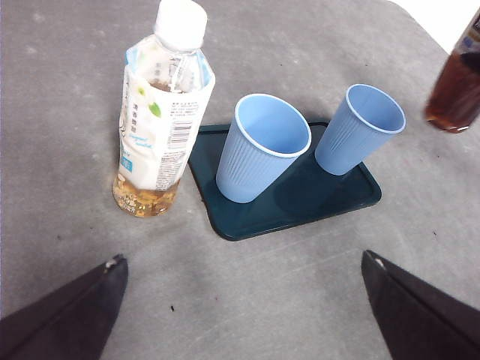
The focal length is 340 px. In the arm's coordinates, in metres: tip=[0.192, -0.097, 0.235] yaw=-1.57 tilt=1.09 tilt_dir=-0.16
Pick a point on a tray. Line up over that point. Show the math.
Tray: pixel (301, 209)
Going straight down, the gripper lands: below the picture
Offset right in the picture ≈ 0.138 m
Offset up in the picture ≈ 0.197 m
Picture right, in the arm's axes = (cos(yaw), sin(yaw)) = (cos(-1.57), sin(-1.57)) = (0.001, -1.000)
Picture up, in the arm's axes = (-sin(yaw), cos(yaw)) = (1.000, 0.001)
Move = offset right * picture right + offset up * picture up = 0.138 * (0.001, -1.000) + 0.197 * (1.000, 0.001) = (0.197, -0.138) m
Target = tip + move = (0.192, -0.097) + (0.197, -0.138) = (0.389, -0.235) m
Length of the move = sqrt(0.197^2 + (-0.138)^2) = 0.241 m
Lined up to begin with (within 0.02 m)? 0.241 >= 0.02, so no
